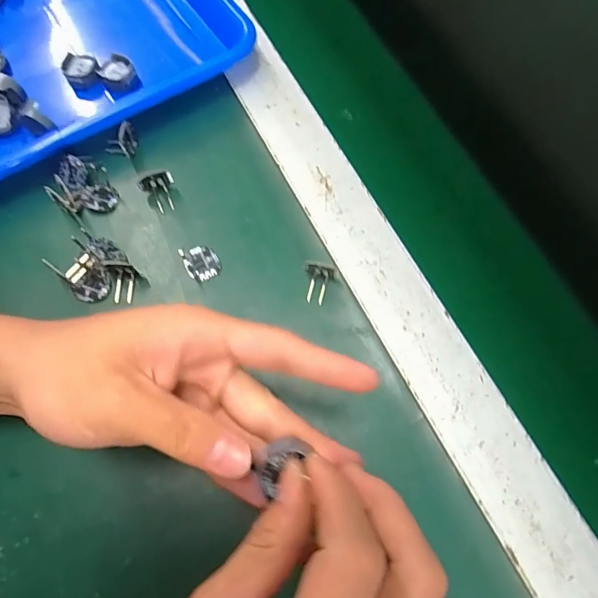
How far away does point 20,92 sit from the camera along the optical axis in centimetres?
31.9

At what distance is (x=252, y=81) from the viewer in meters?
0.35

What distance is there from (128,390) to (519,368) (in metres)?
0.33

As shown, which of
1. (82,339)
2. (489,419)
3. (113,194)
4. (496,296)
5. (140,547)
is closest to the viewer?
(82,339)

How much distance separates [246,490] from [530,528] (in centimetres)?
17.2

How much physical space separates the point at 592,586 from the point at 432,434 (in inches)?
4.42

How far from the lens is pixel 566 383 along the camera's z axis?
13.78 inches

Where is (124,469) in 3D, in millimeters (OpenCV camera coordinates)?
(-102, 99, 255)

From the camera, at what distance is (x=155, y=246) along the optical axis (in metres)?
0.31

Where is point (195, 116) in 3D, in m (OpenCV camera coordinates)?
(-0.081, -0.144, 0.344)

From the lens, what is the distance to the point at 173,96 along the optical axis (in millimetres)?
345

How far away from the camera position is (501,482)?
0.837 feet

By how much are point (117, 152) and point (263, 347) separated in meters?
0.23

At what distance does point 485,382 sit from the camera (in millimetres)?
275

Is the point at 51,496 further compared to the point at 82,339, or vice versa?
the point at 51,496

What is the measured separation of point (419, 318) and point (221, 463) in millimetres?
168

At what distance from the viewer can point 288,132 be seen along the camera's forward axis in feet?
1.10

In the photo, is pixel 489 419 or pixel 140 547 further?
pixel 489 419

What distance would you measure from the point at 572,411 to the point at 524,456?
122mm

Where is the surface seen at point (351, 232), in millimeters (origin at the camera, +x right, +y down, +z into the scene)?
(37, -47, 310)

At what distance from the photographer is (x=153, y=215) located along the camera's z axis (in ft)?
1.03

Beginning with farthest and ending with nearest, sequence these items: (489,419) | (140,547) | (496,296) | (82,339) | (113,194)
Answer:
(496,296) > (113,194) > (489,419) > (140,547) > (82,339)
